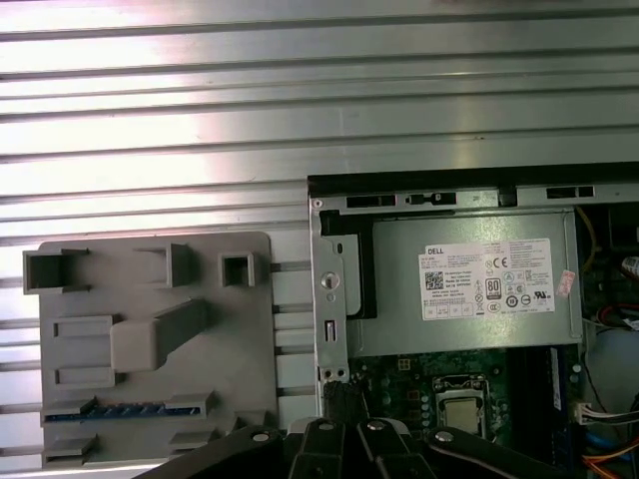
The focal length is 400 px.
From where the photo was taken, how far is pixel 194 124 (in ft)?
1.26

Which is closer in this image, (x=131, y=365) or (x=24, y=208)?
(x=131, y=365)

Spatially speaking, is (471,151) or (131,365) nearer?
(131,365)

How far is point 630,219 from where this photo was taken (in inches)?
9.11

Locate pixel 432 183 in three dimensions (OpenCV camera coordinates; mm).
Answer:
(62, -34, 215)

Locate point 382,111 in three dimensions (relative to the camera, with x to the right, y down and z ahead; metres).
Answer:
(0.064, -0.132, 0.388)

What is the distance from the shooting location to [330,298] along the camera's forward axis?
0.21m

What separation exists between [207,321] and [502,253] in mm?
265

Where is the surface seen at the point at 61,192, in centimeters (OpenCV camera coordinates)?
(-24.9, -5.1, 38.0)

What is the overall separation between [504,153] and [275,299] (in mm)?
268

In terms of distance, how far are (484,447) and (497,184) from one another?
16.0 centimetres

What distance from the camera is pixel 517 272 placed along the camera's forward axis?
0.741ft

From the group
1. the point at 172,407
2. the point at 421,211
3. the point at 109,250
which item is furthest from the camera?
the point at 109,250

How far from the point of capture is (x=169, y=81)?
385mm

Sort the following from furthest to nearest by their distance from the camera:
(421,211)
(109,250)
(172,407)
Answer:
(109,250)
(172,407)
(421,211)

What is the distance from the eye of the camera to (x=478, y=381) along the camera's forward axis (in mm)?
362

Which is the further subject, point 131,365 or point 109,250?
point 109,250

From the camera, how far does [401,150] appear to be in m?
0.39

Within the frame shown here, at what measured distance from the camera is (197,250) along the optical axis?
1.234 ft

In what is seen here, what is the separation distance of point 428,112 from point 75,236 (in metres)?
0.36

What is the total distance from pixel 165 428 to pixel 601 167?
1.308ft

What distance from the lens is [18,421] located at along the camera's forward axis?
37.1 centimetres

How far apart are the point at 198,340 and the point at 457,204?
26.9 cm
